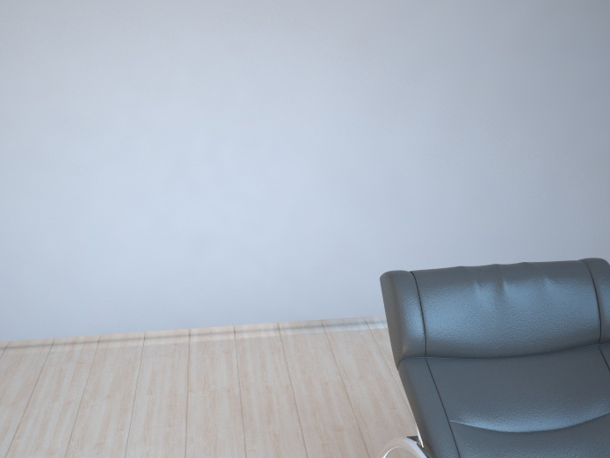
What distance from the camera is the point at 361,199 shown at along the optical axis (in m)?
4.20

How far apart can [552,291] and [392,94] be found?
1834mm

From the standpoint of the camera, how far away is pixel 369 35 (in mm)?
3949

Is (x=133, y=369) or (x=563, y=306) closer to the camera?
(x=563, y=306)

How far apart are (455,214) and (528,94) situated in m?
0.73

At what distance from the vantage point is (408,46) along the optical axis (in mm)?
3987

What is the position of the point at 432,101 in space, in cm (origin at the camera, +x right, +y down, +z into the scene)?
(66, -66, 409)

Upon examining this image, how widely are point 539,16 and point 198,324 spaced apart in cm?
241

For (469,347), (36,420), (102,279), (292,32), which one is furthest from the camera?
(102,279)

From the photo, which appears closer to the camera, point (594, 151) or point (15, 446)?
point (15, 446)

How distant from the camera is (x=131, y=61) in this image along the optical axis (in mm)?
3841

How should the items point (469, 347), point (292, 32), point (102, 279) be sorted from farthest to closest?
point (102, 279)
point (292, 32)
point (469, 347)

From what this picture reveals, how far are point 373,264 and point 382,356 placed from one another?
1.81ft

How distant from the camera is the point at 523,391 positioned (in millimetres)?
2360

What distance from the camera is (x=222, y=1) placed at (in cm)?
381

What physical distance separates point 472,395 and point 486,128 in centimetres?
216

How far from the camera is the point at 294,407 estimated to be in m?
3.54

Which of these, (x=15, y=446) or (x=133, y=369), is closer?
(x=15, y=446)

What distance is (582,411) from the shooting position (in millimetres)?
2313

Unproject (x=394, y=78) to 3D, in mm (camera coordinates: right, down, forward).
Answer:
(455, -766, 4028)

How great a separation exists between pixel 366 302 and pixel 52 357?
1735 millimetres

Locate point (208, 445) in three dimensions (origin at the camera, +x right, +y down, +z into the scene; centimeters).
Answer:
(-41, 91, 326)

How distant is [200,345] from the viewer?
4173 millimetres
